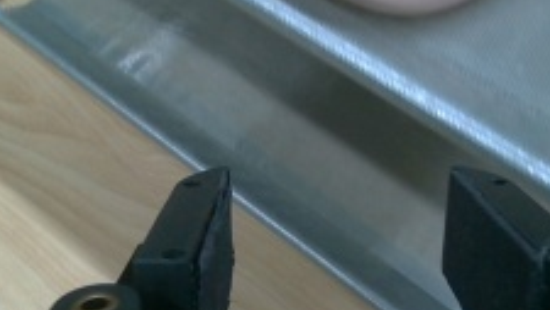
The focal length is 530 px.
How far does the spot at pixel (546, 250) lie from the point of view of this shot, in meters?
The spot at pixel (546, 250) has a depth from the camera of 0.071 meters.

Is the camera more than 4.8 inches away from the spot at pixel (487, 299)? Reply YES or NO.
NO

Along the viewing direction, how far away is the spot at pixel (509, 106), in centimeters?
In this image, the depth of the spot at pixel (509, 106) is roughly 15.4 centimeters.

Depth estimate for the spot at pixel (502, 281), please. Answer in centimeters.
Seen from the camera, the spot at pixel (502, 281) lies at a depth of 8.0 centimeters.

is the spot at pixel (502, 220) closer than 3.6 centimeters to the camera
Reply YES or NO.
NO

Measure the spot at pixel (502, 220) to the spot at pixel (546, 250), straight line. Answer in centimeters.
Going straight from the spot at pixel (502, 220) to the spot at pixel (546, 250) covers 1.0 centimeters.

